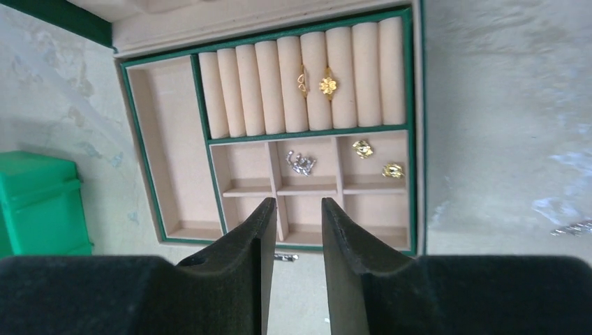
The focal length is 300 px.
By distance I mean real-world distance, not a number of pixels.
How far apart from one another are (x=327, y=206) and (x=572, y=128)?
197mm

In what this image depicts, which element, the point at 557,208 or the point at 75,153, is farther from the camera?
the point at 75,153

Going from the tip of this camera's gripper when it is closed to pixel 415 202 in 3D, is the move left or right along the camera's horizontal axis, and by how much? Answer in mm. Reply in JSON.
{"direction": "right", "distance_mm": 76}

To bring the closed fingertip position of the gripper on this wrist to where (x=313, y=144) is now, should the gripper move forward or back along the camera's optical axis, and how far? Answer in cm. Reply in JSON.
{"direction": "forward", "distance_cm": 6.9}

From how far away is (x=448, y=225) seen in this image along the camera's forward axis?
25.0cm

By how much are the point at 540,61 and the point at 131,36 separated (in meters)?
0.290

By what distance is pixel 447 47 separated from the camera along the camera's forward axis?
0.710 feet

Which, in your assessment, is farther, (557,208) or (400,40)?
(557,208)

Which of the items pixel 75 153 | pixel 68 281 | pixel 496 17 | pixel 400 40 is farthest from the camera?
pixel 75 153

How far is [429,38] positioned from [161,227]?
26.8 cm

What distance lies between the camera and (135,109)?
0.244 metres

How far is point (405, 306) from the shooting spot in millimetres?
42

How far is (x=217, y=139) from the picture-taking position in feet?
0.742

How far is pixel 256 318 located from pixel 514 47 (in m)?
0.235

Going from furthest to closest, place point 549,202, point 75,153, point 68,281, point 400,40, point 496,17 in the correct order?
point 75,153, point 549,202, point 496,17, point 400,40, point 68,281

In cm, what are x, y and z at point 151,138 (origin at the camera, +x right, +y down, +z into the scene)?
(-12.7, -2.9, 25.6)

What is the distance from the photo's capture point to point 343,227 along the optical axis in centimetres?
10.2

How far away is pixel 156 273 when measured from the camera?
0.035 m

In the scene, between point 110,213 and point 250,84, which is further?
point 110,213

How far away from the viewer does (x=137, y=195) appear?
0.347m

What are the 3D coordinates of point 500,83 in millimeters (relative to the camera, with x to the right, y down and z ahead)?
(141, -63, 212)

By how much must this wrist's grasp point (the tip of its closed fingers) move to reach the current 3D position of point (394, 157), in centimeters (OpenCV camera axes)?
(6.3, -2.5, 5.2)

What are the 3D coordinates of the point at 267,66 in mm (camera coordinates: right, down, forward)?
(-23, -71, 203)

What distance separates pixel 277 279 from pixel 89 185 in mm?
259

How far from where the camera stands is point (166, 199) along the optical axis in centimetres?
26.9

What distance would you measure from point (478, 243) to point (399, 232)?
85mm

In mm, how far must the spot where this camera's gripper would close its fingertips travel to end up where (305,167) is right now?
81
